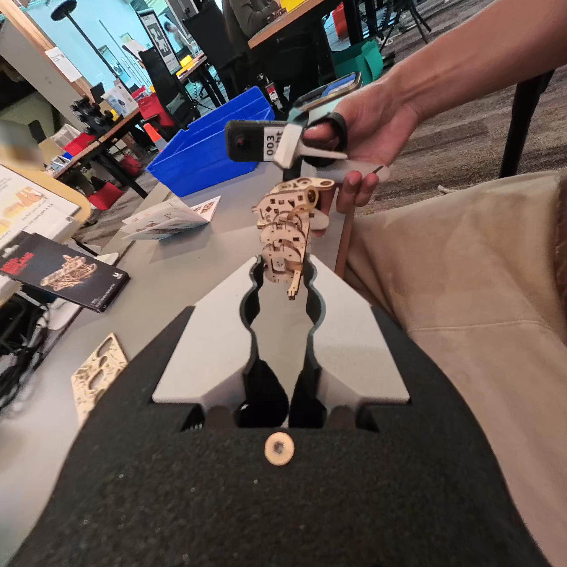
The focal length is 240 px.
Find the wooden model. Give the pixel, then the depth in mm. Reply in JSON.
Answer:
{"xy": [283, 236], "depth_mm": 150}

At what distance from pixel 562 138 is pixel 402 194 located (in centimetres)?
60.2

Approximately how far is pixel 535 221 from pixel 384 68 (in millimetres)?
2691

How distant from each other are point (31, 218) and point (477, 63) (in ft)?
2.515

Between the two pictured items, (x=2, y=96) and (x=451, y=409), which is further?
(x=2, y=96)

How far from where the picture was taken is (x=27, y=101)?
488.8 cm

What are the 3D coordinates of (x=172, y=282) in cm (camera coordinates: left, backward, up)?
(20.1, -43.1, 0.1)

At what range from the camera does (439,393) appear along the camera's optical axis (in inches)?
2.54

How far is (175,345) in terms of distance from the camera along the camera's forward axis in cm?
7.8

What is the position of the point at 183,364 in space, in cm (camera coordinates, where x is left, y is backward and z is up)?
(3.0, -7.2, -2.4)

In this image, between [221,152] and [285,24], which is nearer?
[221,152]

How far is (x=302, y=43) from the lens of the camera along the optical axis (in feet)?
5.046

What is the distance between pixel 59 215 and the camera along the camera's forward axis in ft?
1.723

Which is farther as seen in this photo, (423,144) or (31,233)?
(423,144)

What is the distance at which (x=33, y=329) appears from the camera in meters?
0.552

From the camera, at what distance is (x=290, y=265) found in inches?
5.90

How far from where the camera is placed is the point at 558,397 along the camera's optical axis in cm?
17.4

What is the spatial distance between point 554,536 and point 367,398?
7.73 inches
